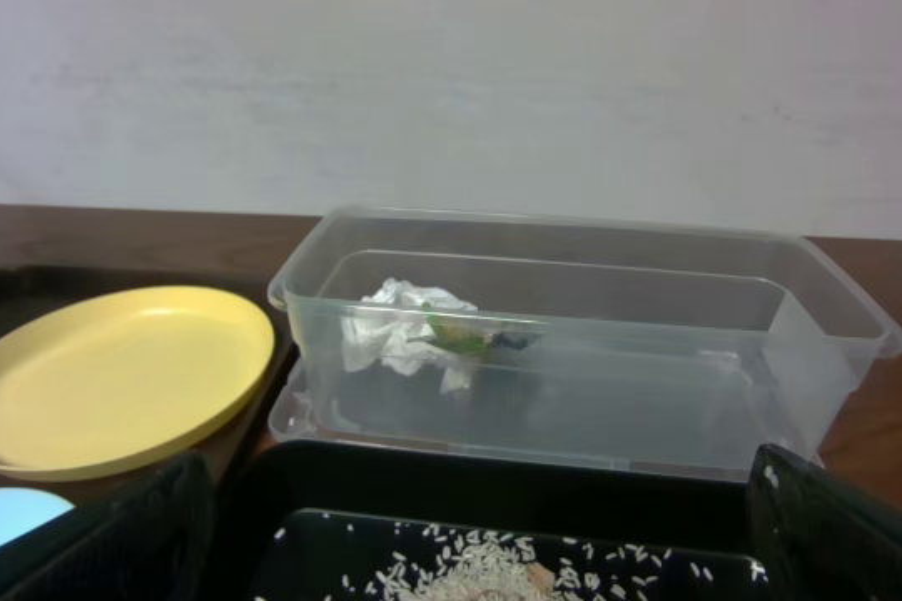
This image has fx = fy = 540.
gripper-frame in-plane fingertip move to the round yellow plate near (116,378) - Left: 9 in, then down: 5 in.
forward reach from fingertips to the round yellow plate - 9 in.
